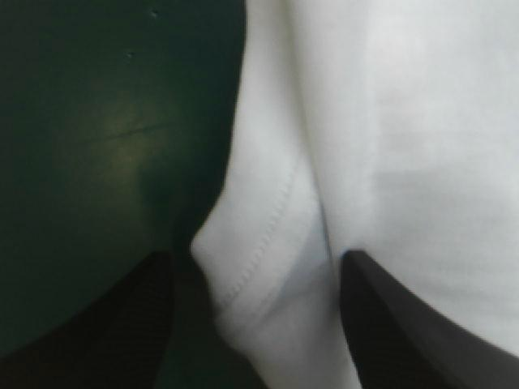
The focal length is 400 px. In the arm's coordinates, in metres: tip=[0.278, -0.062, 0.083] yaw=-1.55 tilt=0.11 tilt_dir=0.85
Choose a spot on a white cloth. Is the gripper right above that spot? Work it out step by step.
White cloth: pixel (377, 109)
Spot straight below the gripper: (261, 279)
Gap right in the picture ≈ 0.031 m
Gap up in the picture ≈ 0.050 m
Picture right, in the arm's axes = (cos(yaw), sin(yaw)) = (cos(-1.55), sin(-1.55)) = (0.021, -1.000)
Picture up, in the arm's axes = (-sin(yaw), cos(yaw)) = (1.000, 0.021)
Move = gap right · picture right + gap up · picture up = 0.031 · (0.021, -1.000) + 0.050 · (1.000, 0.021) = (0.051, -0.030) m
Goal = tip + move = (0.278, -0.062) + (0.051, -0.030) = (0.329, -0.092) m
Length of the move = √(0.051² + (-0.030)²) = 0.059 m
Lined up (within 0.02 m)? 0.059 ≥ 0.02, so no
